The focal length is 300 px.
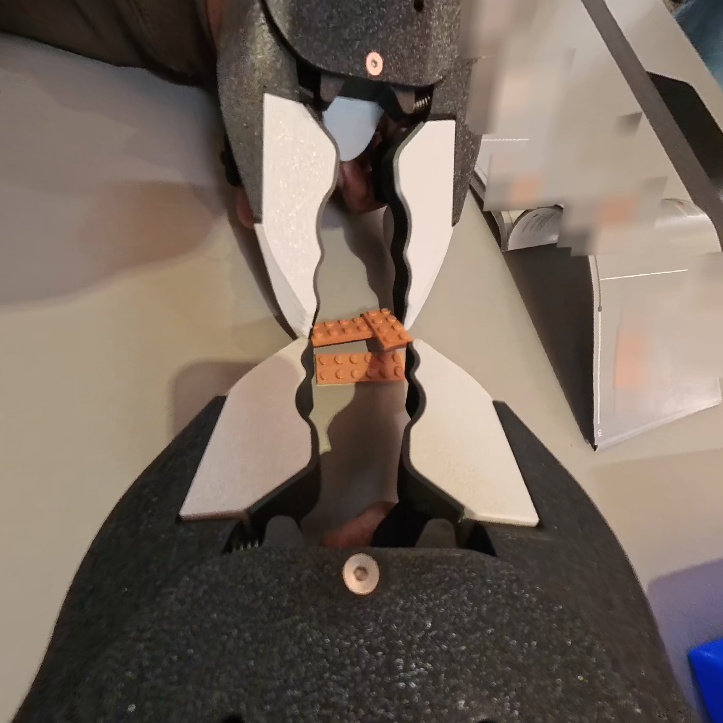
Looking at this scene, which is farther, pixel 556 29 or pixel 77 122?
pixel 556 29

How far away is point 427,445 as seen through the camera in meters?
0.078

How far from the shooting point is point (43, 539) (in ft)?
0.366

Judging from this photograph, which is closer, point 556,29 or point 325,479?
point 325,479

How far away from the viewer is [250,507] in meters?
0.063

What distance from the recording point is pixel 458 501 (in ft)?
0.214

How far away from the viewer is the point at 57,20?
0.167 meters

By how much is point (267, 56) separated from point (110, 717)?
0.505 feet

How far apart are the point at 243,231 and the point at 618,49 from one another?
20.98 inches

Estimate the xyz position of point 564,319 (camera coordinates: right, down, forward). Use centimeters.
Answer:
(14.0, -2.9, 20.9)

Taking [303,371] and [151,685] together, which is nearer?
[151,685]

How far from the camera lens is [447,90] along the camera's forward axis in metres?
0.119

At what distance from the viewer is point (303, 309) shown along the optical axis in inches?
5.31

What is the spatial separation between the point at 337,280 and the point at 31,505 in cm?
16.2

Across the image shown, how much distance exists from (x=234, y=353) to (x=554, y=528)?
0.459ft

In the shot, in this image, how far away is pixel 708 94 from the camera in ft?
1.293

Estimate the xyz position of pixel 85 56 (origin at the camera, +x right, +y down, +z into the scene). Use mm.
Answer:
(-168, -185, 184)

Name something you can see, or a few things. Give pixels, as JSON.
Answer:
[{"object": "open instruction booklet", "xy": [649, 332]}]
